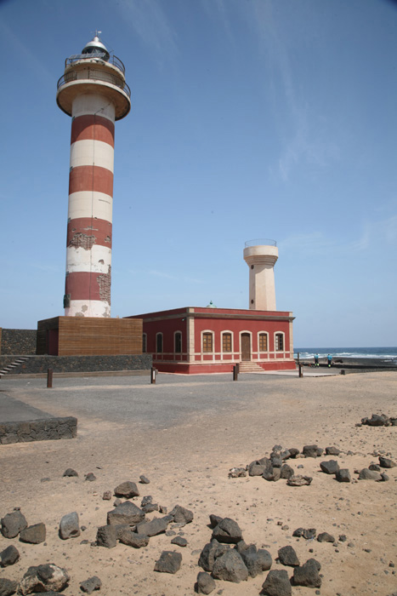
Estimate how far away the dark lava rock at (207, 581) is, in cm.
318.0
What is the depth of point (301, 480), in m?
5.348
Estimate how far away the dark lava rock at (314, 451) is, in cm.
668.9
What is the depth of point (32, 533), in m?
3.840
